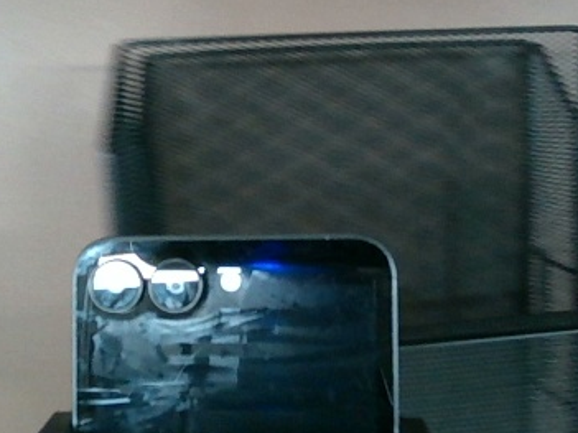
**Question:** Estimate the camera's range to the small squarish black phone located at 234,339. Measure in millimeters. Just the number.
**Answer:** 146

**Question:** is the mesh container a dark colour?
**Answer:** yes, the mesh container is dark.

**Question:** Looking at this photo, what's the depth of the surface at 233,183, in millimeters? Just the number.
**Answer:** 391

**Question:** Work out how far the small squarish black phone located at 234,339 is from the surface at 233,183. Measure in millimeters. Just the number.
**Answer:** 251

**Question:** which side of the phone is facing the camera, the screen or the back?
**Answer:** the back of the phone is facing the camera.

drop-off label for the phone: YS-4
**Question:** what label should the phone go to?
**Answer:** the phone should go to YS-4.

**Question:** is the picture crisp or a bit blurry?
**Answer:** it's a bit blurry, with the mesh looking smeared.

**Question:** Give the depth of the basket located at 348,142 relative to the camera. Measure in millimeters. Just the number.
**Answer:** 395

